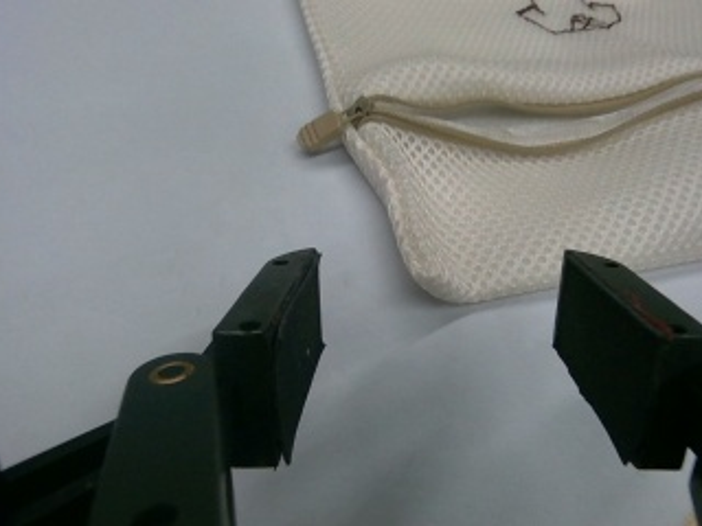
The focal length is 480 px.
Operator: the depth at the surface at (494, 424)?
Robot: approx. 12 centimetres
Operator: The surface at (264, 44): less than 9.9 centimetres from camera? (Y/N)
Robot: N
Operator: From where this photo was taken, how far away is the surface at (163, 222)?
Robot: approx. 15 centimetres
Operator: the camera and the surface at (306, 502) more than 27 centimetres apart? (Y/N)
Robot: N
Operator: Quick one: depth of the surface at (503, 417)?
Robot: approx. 12 centimetres
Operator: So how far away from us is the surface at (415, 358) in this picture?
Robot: approx. 13 centimetres
